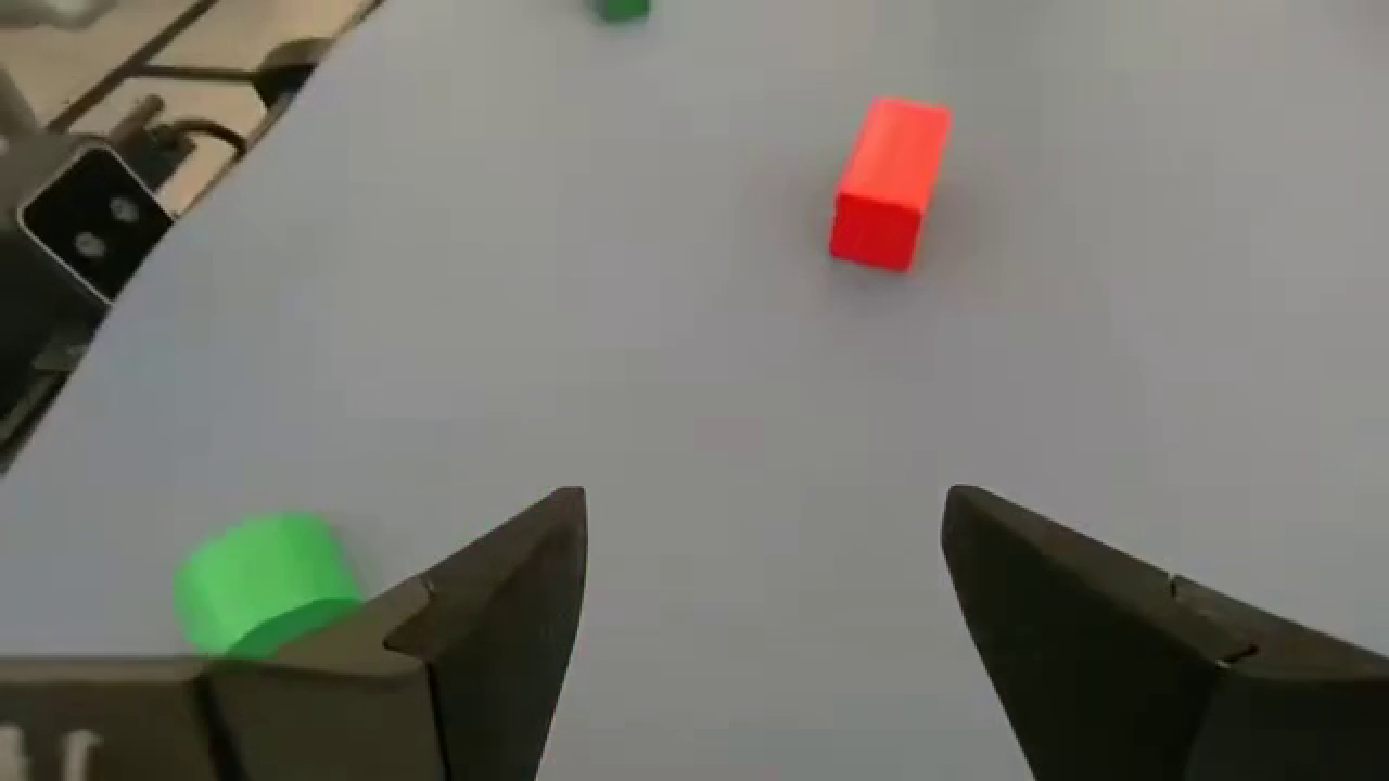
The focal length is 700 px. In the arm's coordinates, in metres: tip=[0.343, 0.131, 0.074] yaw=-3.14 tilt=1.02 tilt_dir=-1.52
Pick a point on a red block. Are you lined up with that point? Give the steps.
Red block: at (899, 150)
Where the gripper would land, going straight down: (765, 663)
Error right in the picture ≈ 0.055 m
Error up in the picture ≈ 0.165 m
Picture right, in the arm's axes = (cos(yaw), sin(yaw)) = (cos(-3.14), sin(-3.14)) = (-1.000, -0.002)
Picture up, in the arm's axes = (-sin(yaw), cos(yaw)) = (0.002, -1.000)
Move = error right × picture right + error up × picture up = 0.055 × (-1.000, -0.002) + 0.165 × (0.002, -1.000) = (-0.055, -0.165) m
Goal = tip + move = (0.343, 0.131) + (-0.055, -0.165) = (0.288, -0.034) m
Length of the move = √((-0.055)² + (-0.165)²) = 0.174 m
Lined up (within 0.02 m)? 0.174 ≥ 0.02, so no
